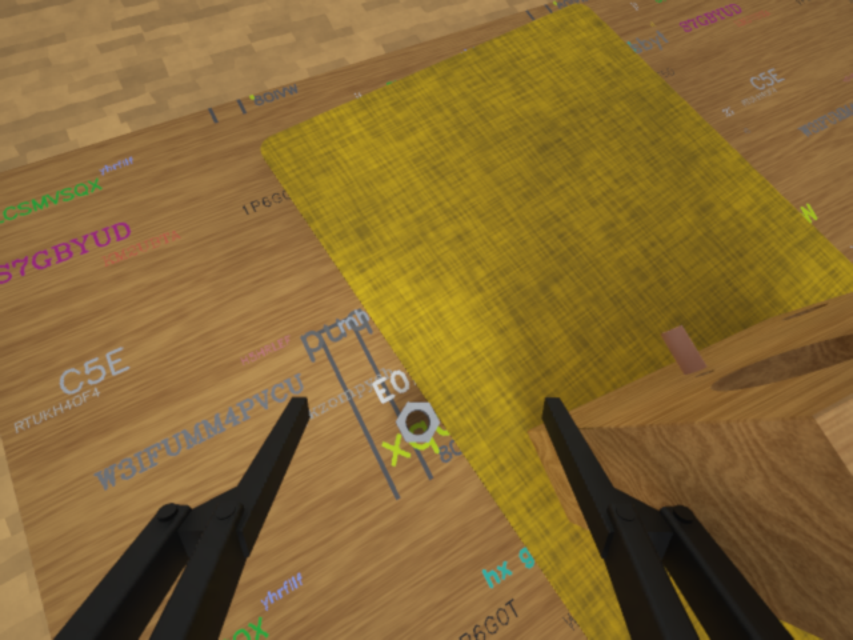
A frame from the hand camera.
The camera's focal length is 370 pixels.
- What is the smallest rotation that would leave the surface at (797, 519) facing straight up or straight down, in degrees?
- ~90 degrees.
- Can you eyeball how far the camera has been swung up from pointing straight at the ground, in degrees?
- ~18 degrees.
